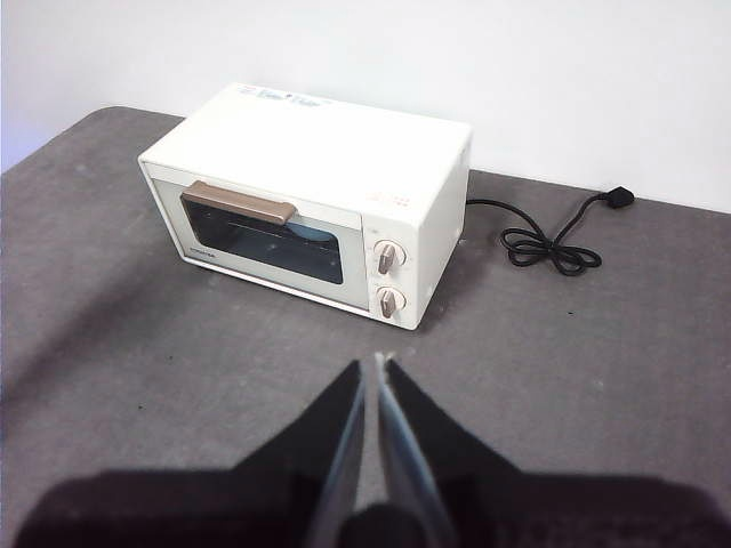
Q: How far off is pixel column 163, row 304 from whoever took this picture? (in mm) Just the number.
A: 717
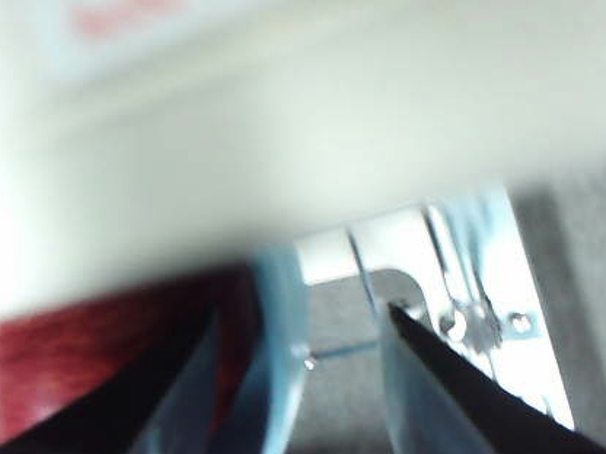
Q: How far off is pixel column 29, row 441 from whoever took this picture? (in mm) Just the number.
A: 81
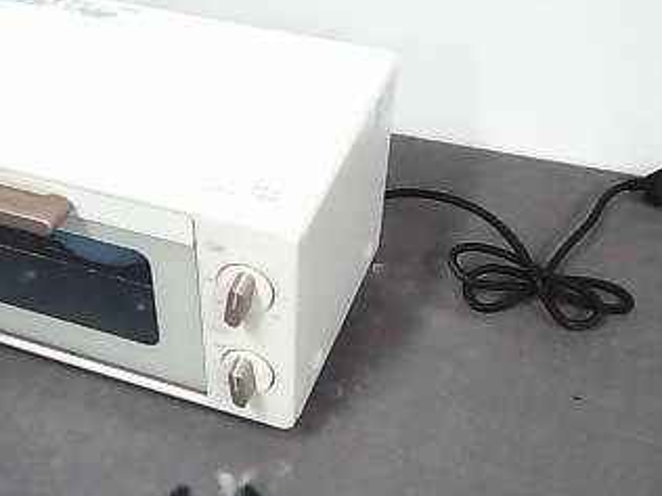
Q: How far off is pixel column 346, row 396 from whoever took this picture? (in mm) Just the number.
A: 695
